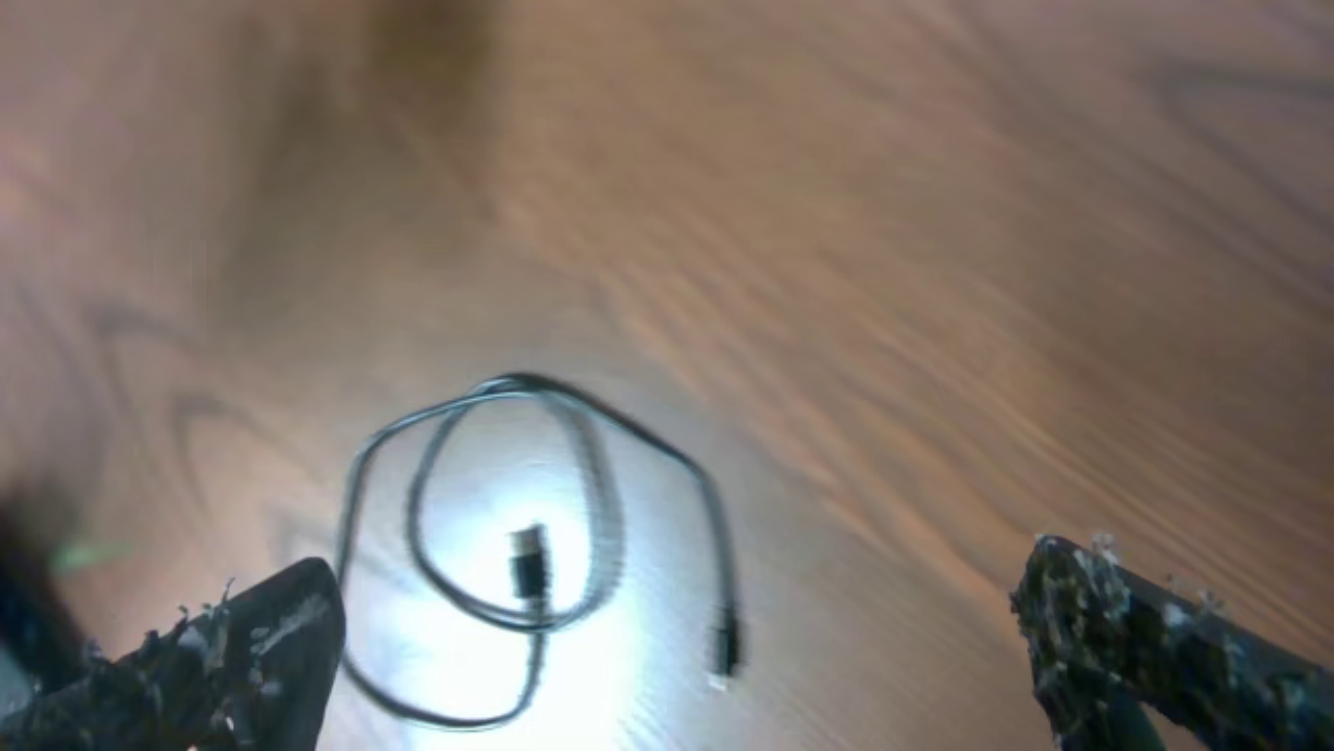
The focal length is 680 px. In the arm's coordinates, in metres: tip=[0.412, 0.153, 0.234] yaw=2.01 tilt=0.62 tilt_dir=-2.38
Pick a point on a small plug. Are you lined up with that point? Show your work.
Small plug: pixel (530, 539)
Spot straight below the gripper: (772, 520)
Offset right in the image ≈ -0.126 m
Offset up in the image ≈ -0.012 m
Image right, in the arm's axes = (cos(yaw), sin(yaw)) = (cos(2.01), sin(2.01)) = (-0.425, 0.905)
Image up, in the arm's axes = (-sin(yaw), cos(yaw)) = (-0.905, -0.425)
Move = offset right × image right + offset up × image up = -0.126 × (-0.425, 0.905) + (-0.012) × (-0.905, -0.425) = (0.064, -0.109) m
New position = tip + move = (0.412, 0.153) + (0.064, -0.109) = (0.476, 0.044) m
Length of the move = √(0.064² + (-0.109)²) = 0.126 m
Lined up (within 0.02 m)? 0.126 ≥ 0.02, so no
